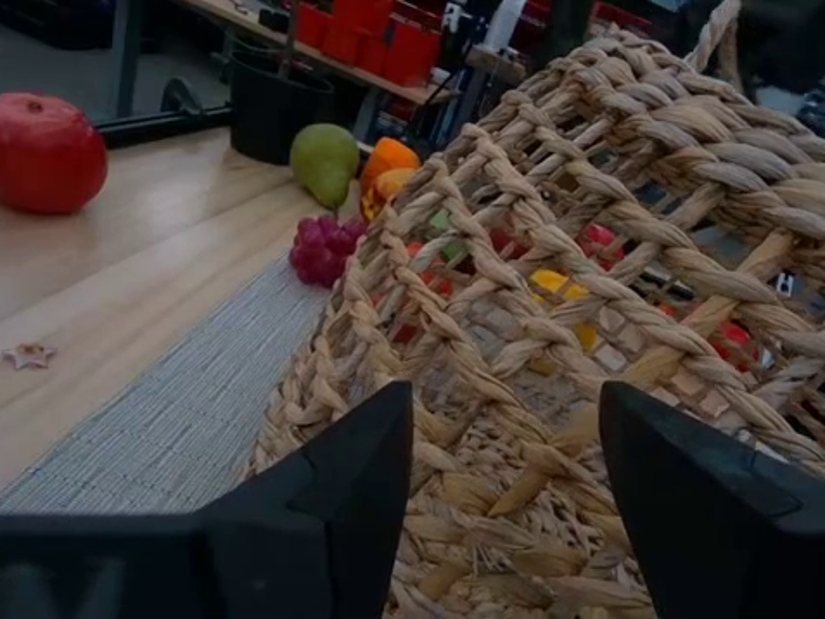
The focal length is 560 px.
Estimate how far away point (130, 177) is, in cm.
50.6
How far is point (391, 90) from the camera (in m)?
2.209
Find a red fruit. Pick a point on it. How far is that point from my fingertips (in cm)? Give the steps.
Where the fingertips would meet: at (515, 406), depth ≈ 11.0 cm
Red fruit: at (37, 144), depth ≈ 37.3 cm
Forward = object depth - fingertip depth = 37.3 - 11.0 = 26.3 cm
Right of the fingertips ≈ -29.7 cm
Down from the fingertips ≈ -13.0 cm
Distance = √(forward² + right² + down²) = √(26.3² + (-29.7)² + (-13.0)²) = 41.7 cm
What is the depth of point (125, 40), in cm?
270.6
